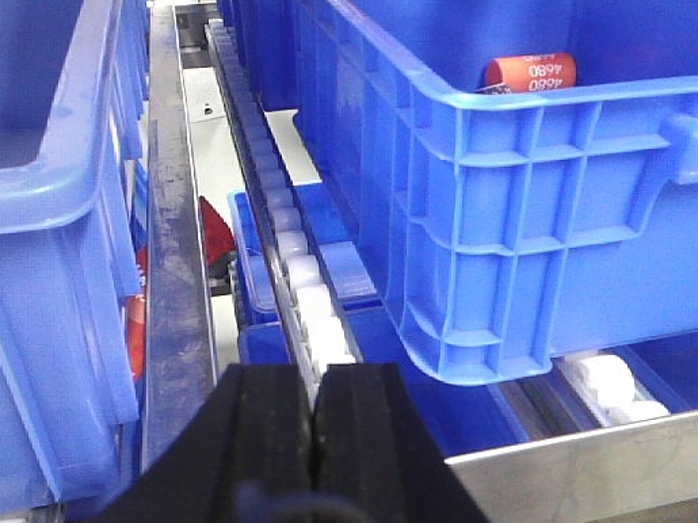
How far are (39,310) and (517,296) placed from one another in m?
0.224

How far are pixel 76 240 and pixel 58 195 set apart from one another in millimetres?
32

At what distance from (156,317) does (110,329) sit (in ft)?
0.317

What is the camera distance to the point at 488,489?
32.4 cm

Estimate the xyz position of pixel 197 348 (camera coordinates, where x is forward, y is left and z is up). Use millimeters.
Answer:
(368, 83, -48)

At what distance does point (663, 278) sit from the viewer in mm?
371

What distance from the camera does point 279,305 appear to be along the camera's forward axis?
17.52 inches

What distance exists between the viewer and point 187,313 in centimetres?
38.0

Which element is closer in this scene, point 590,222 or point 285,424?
point 285,424

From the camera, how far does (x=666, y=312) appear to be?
0.388 meters

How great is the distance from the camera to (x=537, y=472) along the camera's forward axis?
1.071ft

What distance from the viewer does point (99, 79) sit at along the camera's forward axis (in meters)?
0.268

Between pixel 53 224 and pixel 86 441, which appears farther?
pixel 86 441

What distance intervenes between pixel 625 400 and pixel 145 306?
264 mm

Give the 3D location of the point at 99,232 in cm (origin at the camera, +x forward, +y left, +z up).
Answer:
(23.9, 9.0, 1.0)

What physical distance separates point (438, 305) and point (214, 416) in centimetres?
26.6

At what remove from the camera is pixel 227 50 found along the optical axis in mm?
763

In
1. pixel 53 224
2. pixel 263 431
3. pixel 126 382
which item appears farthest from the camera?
pixel 126 382

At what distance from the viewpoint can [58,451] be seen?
0.283m

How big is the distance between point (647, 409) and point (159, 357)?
25.7 centimetres

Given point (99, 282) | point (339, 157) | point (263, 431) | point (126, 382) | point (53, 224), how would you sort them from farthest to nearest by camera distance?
point (339, 157)
point (126, 382)
point (99, 282)
point (53, 224)
point (263, 431)

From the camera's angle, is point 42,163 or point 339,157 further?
point 339,157

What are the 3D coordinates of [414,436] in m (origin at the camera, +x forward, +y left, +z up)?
(0.094, -0.009, -0.024)
